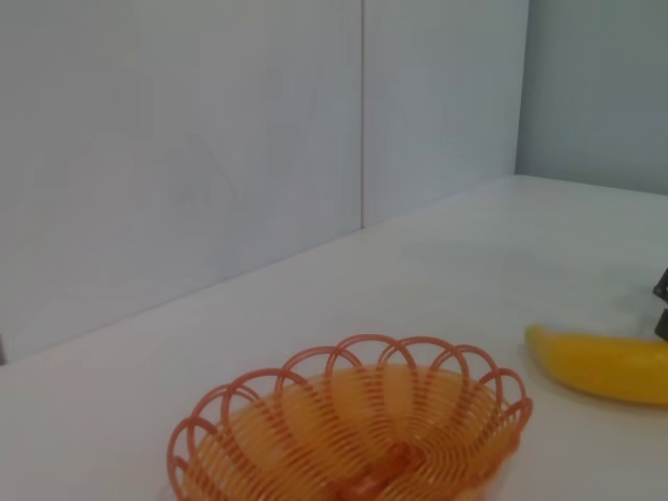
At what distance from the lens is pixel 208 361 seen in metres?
0.440

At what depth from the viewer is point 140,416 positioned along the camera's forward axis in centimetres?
37.9

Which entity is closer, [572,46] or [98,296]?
[98,296]

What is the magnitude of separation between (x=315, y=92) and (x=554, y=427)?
1.209 ft

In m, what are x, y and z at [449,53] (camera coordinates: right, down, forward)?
(0.143, -0.234, 0.747)

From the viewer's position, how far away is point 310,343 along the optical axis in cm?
45.9

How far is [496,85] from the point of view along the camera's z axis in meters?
0.847

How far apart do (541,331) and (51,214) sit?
33.7 centimetres

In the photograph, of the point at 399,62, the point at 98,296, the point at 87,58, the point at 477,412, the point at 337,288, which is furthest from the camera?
the point at 399,62

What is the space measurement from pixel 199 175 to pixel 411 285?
20.3cm

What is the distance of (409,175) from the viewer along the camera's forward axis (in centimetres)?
74.8

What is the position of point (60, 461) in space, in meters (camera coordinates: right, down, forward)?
(-0.143, 0.112, 0.343)

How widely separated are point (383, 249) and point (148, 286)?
242mm

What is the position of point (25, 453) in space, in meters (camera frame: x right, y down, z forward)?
(-0.165, 0.109, 0.351)

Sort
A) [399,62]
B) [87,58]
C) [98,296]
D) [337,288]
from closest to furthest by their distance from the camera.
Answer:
[87,58] < [98,296] < [337,288] < [399,62]

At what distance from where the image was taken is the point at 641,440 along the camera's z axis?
34.5 centimetres

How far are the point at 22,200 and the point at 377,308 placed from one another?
269mm

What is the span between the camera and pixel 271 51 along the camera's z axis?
21.32 inches

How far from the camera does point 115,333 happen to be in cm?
48.2

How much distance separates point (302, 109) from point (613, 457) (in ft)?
1.273

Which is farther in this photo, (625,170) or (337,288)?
(625,170)

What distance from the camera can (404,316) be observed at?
49.7cm

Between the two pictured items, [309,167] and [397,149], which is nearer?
[309,167]
